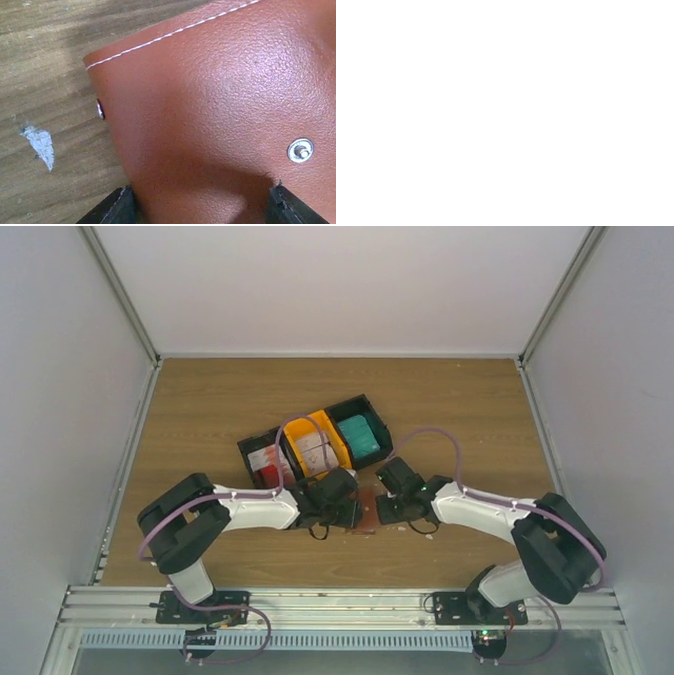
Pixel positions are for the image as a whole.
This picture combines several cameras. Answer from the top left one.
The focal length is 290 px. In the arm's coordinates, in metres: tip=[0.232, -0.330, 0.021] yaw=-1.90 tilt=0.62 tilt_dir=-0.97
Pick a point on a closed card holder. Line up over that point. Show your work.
Closed card holder: pixel (243, 112)
Spot straight below the gripper: (199, 205)
Offset right in the picture ~ 0.007 m
Offset up in the picture ~ 0.030 m
Picture right, in the arm's axes = (cos(yaw), sin(yaw)) = (cos(-1.90), sin(-1.90)) = (-0.323, -0.946)
Picture up, in the arm's axes = (-sin(yaw), cos(yaw)) = (0.946, -0.323)
Move = offset right * picture right + offset up * picture up = 0.007 * (-0.323, -0.946) + 0.030 * (0.946, -0.323) = (0.026, -0.016) m
Target = tip + move = (0.232, -0.330) + (0.026, -0.016) = (0.258, -0.346) m
Length of the move = sqrt(0.026**2 + (-0.016)**2) = 0.031 m
Already lined up (within 0.02 m)? 0.031 >= 0.02, so no
